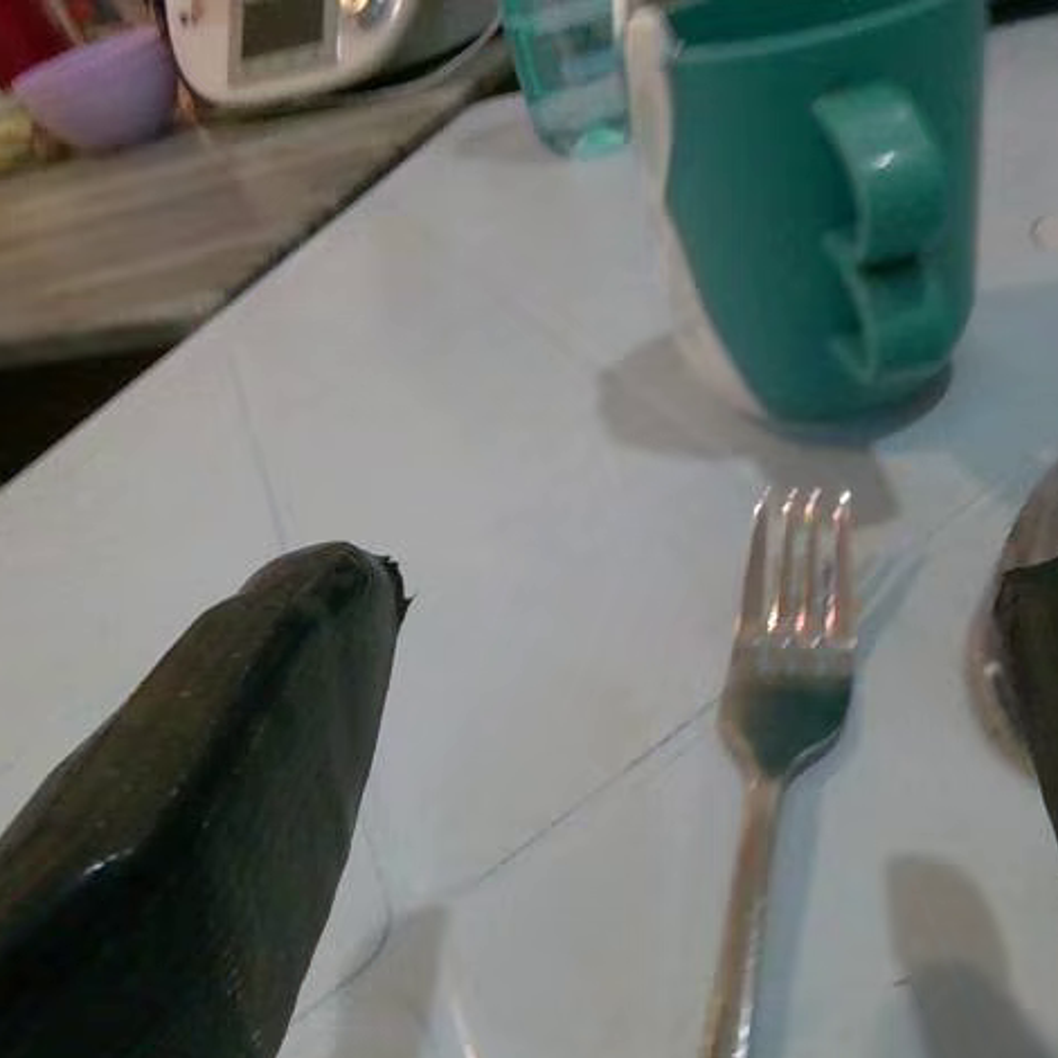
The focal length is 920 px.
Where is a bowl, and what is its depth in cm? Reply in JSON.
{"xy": [106, 95], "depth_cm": 79.7}
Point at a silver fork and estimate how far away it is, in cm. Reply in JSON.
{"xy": [795, 635], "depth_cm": 17.5}
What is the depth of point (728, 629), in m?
0.183
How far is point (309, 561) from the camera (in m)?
0.084
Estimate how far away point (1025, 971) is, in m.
0.122
